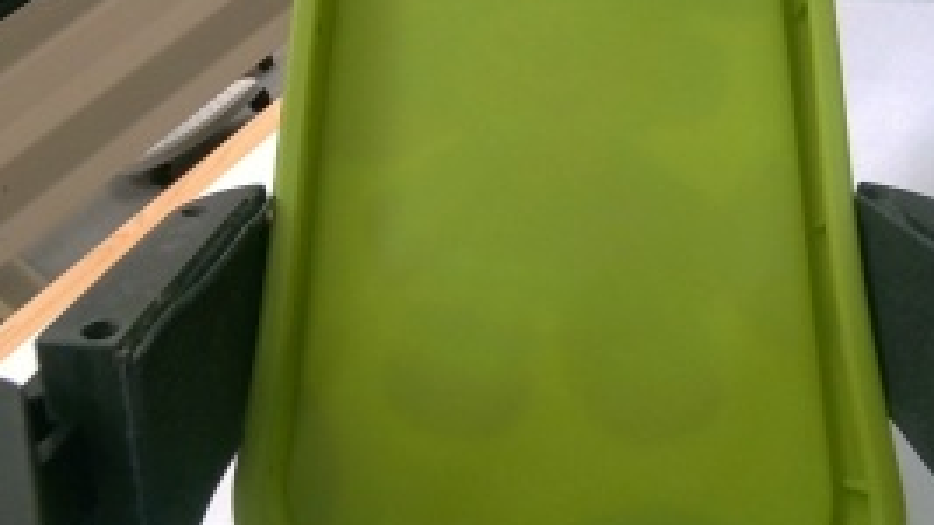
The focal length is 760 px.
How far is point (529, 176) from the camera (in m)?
0.10
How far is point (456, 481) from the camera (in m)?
0.09
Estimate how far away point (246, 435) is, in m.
0.08
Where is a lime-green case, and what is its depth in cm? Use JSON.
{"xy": [571, 421], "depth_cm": 8.7}
